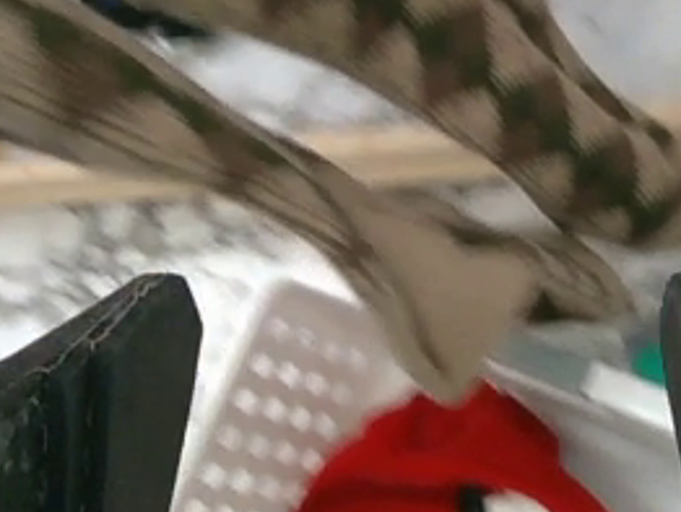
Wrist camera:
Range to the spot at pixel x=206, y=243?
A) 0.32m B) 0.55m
B
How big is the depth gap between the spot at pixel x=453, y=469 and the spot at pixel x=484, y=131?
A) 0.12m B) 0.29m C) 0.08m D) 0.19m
C
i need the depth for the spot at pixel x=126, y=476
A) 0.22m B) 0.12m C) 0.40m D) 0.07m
B
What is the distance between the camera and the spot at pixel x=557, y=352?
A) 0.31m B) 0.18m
A
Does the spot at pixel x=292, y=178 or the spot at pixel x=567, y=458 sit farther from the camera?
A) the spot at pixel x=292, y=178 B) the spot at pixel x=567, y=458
B
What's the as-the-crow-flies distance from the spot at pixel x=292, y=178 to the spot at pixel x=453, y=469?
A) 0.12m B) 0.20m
B
